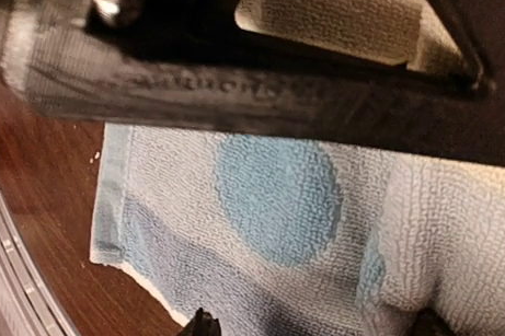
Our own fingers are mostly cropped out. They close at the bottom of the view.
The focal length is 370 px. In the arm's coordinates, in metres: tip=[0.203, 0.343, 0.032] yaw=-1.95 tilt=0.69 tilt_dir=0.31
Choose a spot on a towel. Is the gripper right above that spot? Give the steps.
Towel: pixel (314, 244)
Where the gripper would land: (321, 325)
Error right in the picture ≈ -0.001 m
Error up in the picture ≈ 0.024 m
Picture right, in the arm's axes = (cos(yaw), sin(yaw)) = (cos(-1.95), sin(-1.95)) = (-0.370, -0.929)
Picture up, in the arm's axes = (-sin(yaw), cos(yaw)) = (0.929, -0.370)
Move = error right × picture right + error up × picture up = -0.001 × (-0.370, -0.929) + 0.024 × (0.929, -0.370) = (0.023, -0.008) m
New position = tip + move = (0.203, 0.343) + (0.023, -0.008) = (0.226, 0.335) m
Length of the move = √(0.023² + (-0.008)²) = 0.024 m
Lined up (within 0.02 m)? 0.024 ≥ 0.02, so no
